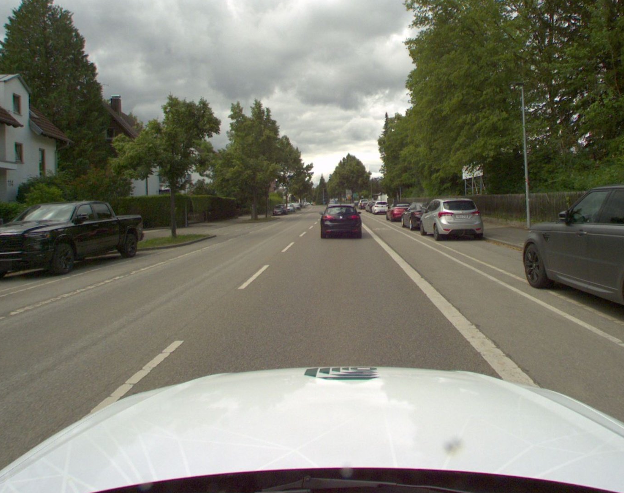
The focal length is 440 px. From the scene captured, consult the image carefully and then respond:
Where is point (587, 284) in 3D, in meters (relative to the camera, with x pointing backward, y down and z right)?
(-5.90, 0.50, 3.74)

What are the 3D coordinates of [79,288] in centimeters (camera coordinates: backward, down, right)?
(-953, 80, -475)

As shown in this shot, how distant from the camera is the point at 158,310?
22.6ft

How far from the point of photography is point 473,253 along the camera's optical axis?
1244 cm

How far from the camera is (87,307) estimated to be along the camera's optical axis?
24.3ft

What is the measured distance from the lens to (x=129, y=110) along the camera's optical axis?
5327 cm

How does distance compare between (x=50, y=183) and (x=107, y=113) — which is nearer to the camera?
(x=50, y=183)

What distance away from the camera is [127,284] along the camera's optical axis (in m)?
9.41

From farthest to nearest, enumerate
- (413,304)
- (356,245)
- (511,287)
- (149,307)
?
(356,245) → (511,287) → (149,307) → (413,304)

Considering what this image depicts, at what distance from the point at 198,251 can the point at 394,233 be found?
896 centimetres

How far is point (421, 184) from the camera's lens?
4560cm

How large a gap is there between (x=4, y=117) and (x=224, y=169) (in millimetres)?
20652

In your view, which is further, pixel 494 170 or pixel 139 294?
pixel 494 170

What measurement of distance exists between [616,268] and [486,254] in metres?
6.95

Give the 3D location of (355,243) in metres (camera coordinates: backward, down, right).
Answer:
(-16.06, -0.14, 1.61)

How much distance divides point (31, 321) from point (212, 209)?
35.7 meters

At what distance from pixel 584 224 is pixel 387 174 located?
179ft

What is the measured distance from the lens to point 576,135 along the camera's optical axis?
53.7 feet

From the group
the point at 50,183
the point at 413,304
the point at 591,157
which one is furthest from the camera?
the point at 50,183

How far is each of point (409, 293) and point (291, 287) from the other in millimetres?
2169

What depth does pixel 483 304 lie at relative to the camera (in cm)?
638

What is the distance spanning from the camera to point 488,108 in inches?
919

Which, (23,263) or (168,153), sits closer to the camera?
(23,263)
